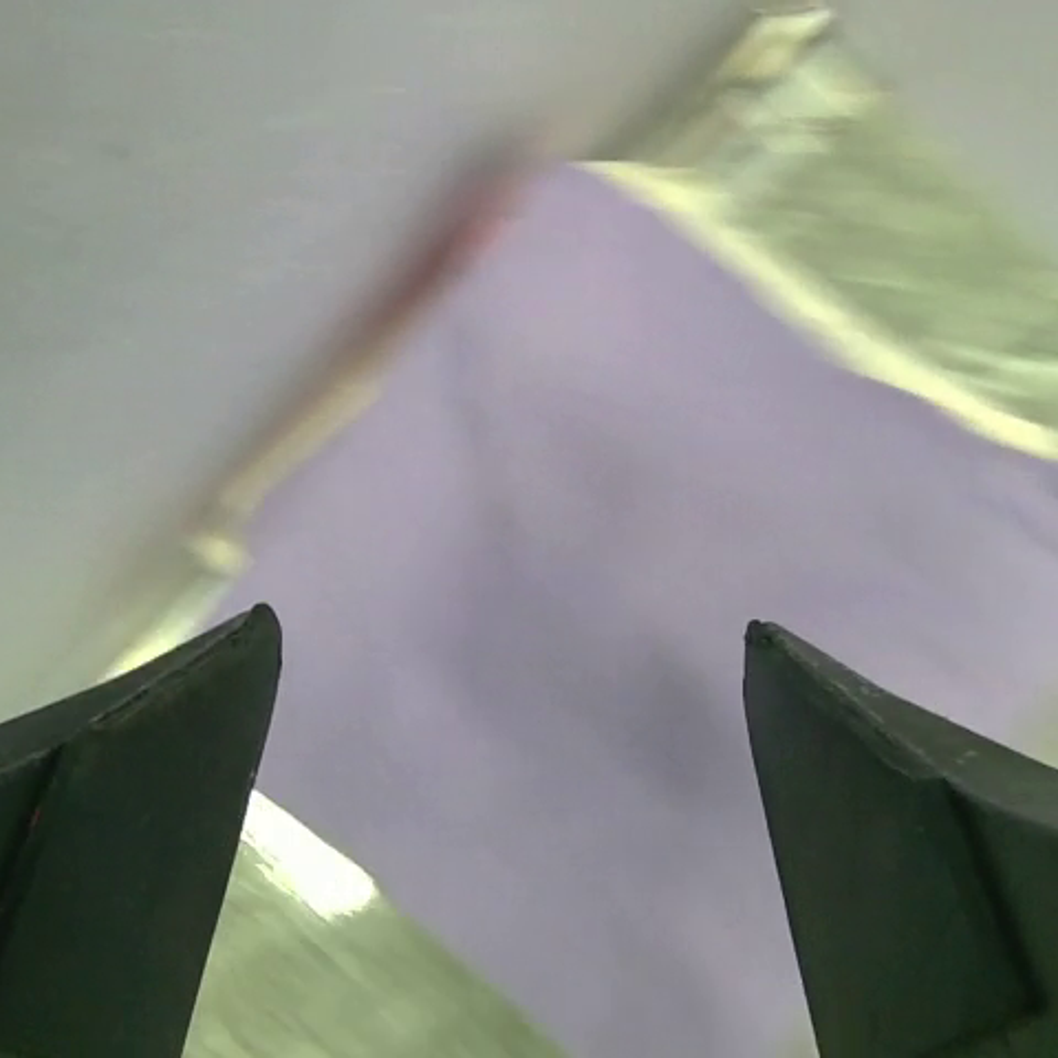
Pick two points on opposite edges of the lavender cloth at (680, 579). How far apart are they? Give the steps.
Real size: about 23.8 cm
Edges: (417, 916), (845, 369)
Size in the image = sqrt((845 - 417)^2 + (916 - 369)^2) = 695 px
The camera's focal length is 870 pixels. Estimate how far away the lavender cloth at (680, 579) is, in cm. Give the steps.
Depth = focal length * real size / size in the image = 870 * 23.8 / 695 = 29.8 cm
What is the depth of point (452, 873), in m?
0.28
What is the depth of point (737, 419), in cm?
29.5
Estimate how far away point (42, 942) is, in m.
0.08
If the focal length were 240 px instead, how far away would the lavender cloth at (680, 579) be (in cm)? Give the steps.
Depth = focal length * real size / size in the image = 240 * 23.8 / 695 = 8.2 cm
